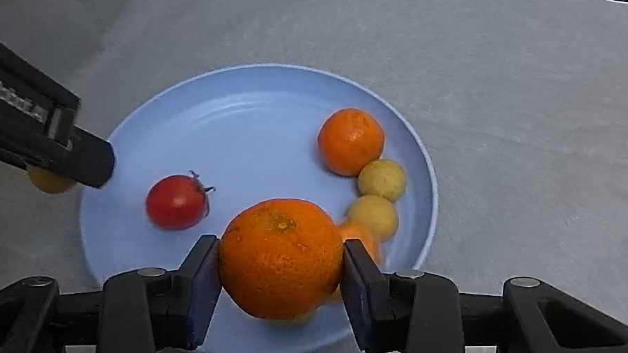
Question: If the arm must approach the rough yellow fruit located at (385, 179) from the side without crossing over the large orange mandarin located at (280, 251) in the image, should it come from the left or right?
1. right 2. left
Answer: 1.

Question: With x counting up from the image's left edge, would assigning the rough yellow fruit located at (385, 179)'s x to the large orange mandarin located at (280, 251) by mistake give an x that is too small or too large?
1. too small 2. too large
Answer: 2.

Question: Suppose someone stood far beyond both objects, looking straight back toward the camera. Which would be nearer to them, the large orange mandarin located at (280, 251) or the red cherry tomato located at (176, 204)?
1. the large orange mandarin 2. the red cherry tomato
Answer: 2.

